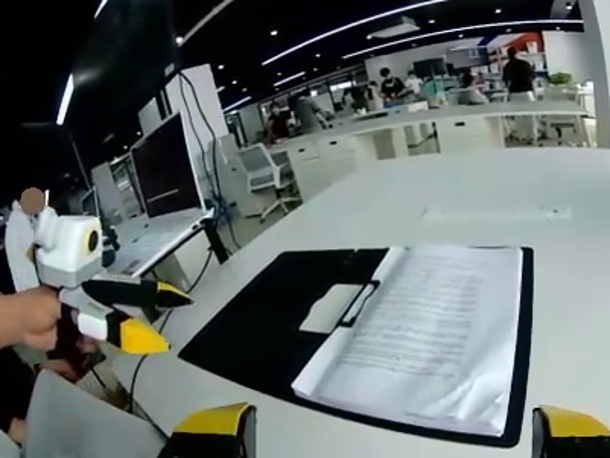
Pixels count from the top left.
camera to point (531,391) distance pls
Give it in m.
0.197 metres.
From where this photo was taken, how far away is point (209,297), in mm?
628 millimetres.
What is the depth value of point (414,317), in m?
0.336 metres.
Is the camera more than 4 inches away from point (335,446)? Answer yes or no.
Yes.
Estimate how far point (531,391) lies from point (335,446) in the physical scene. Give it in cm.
18.3 centimetres.
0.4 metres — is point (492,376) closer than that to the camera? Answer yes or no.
Yes.
